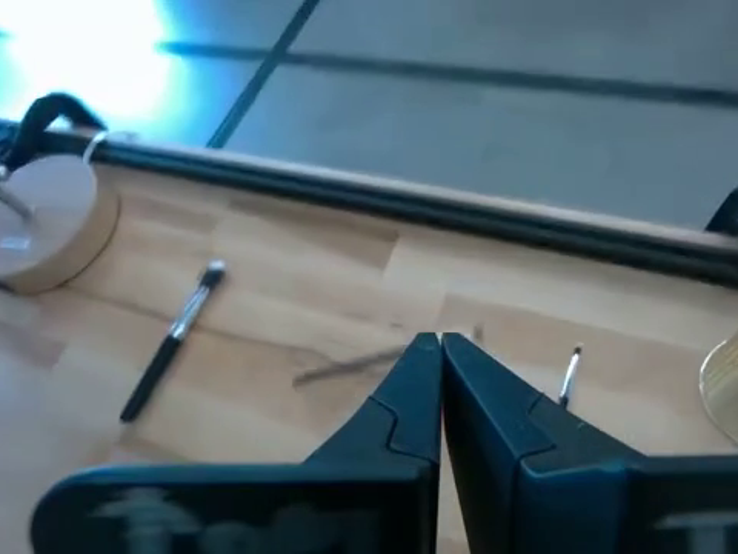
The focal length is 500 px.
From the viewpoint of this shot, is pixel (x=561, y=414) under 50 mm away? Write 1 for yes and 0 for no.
0
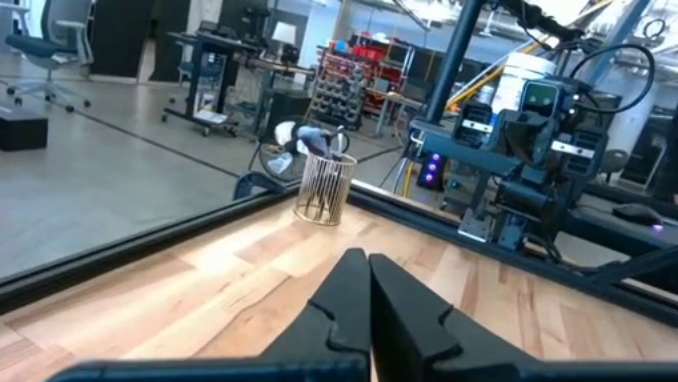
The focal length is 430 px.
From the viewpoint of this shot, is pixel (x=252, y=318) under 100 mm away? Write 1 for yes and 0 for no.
0
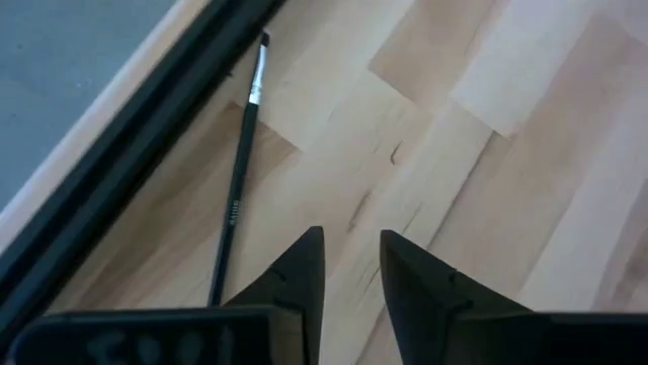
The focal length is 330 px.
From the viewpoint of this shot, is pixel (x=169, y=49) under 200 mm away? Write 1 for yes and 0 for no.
1
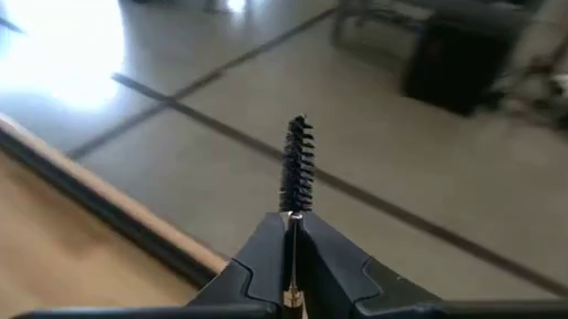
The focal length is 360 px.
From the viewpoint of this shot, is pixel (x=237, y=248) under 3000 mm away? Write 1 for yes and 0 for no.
1
